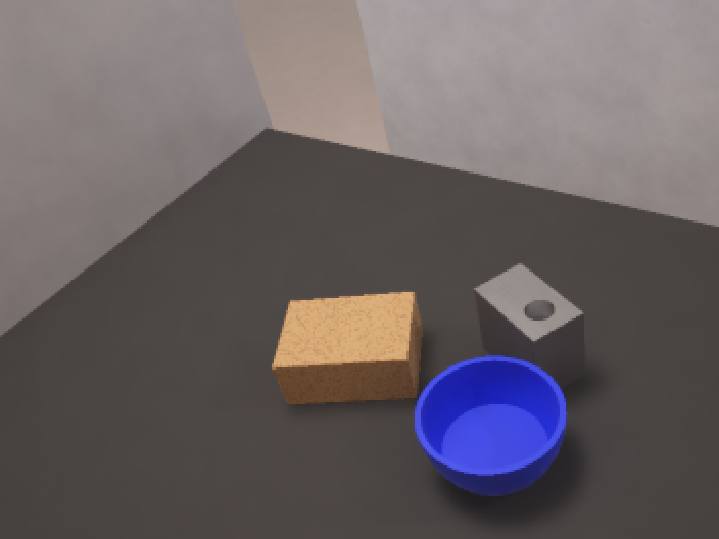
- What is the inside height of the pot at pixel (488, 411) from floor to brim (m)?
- 0.043 m
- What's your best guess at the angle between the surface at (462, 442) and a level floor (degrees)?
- 0 deg
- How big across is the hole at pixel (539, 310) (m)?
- 0.025 m
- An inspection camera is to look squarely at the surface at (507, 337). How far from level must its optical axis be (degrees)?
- 0 deg
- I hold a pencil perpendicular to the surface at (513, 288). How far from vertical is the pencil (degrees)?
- 0 deg
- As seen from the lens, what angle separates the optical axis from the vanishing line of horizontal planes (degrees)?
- 38 deg
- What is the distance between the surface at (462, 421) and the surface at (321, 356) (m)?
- 0.136 m
